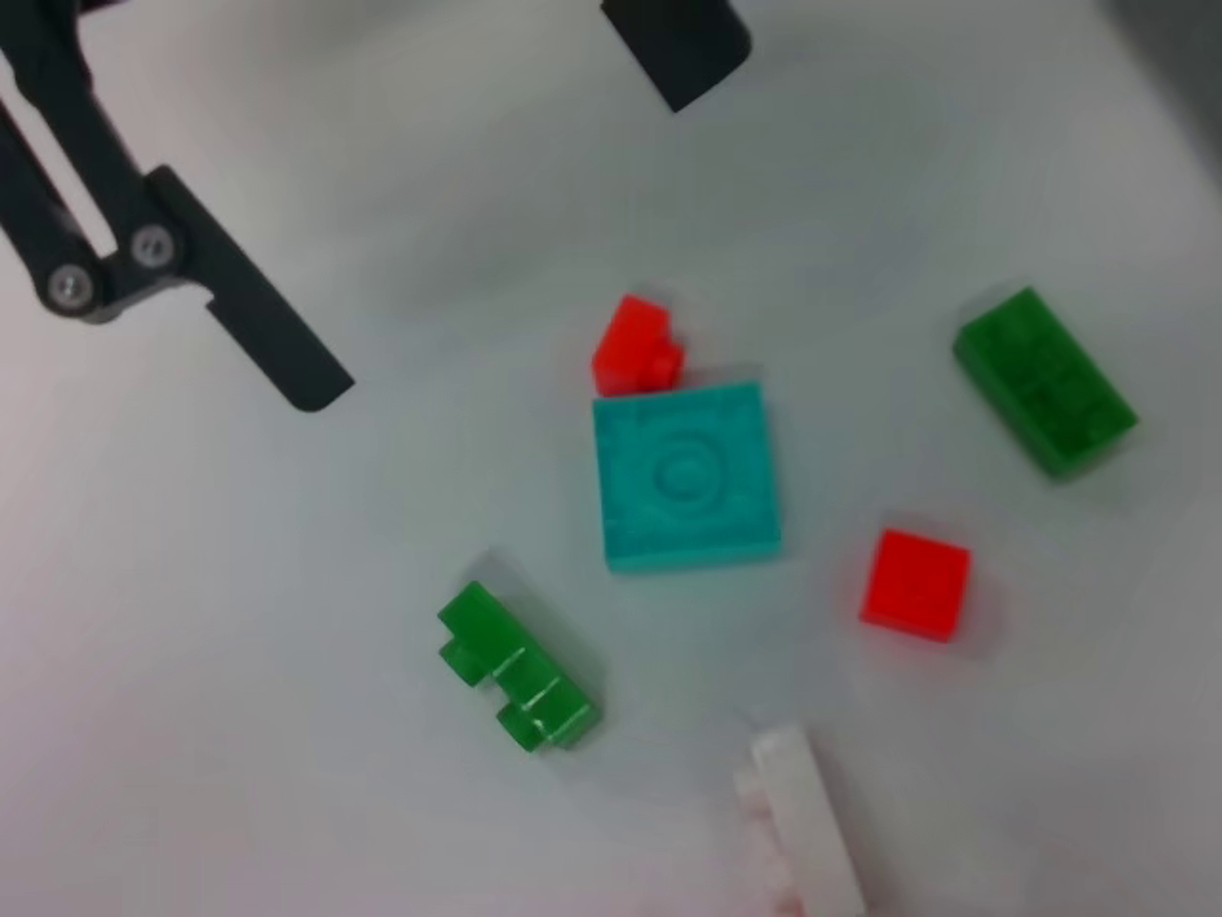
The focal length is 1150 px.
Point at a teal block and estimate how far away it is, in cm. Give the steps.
Pixel: (688, 476)
Edge pixels: (600, 486), (775, 468)
Size in the image = √((775 - 600)² + (486 - 468)²) = 176 px
True size ≈ 3.2 cm
Depth = focal length · true size / size in the image = 1150 · 3.2 / 176 = 20.9 cm
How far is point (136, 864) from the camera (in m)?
0.207
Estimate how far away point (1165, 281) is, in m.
0.223
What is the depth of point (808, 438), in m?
0.220
